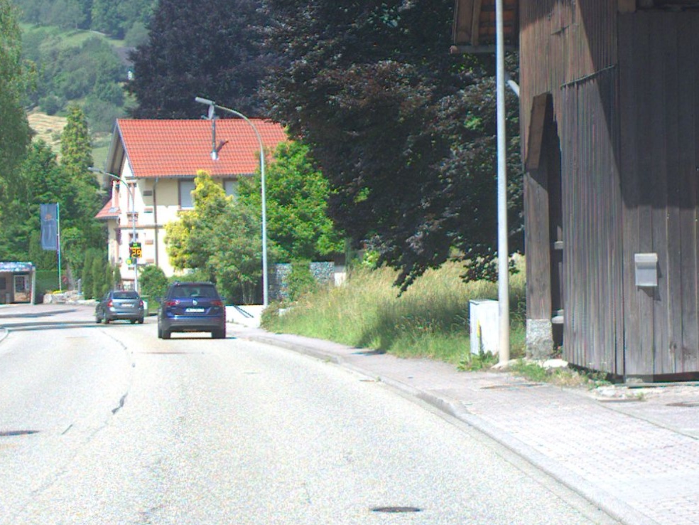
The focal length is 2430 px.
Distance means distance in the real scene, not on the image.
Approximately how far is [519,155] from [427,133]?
175 centimetres

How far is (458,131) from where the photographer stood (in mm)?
40530

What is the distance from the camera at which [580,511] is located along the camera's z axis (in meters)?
15.5

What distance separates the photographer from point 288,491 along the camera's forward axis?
668 inches

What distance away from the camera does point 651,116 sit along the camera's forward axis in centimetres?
2682

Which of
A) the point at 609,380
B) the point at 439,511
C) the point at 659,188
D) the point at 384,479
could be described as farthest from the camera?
the point at 609,380

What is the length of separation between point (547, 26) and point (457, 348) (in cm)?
807

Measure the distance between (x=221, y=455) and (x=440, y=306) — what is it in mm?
28459

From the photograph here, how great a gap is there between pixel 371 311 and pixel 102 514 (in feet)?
133

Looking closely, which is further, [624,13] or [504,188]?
[504,188]

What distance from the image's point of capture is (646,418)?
76.2 ft

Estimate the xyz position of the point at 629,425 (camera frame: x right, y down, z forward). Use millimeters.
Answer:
(2586, 1496, 22464)

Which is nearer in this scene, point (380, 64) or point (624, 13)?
point (624, 13)

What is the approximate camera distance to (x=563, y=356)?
113ft

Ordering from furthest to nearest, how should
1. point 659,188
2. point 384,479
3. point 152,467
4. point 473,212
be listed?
point 473,212 → point 659,188 → point 152,467 → point 384,479

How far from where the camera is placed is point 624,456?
19.4 m

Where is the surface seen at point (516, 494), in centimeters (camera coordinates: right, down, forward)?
(116, 160, 1688)

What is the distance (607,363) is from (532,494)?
12.7 meters

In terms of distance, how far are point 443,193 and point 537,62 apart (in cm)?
306

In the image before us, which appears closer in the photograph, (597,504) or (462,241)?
(597,504)

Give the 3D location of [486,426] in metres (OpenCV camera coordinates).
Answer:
(1.37, 1.62, 24.21)

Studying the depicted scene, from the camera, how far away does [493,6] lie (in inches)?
1409

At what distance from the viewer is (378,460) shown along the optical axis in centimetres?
1974
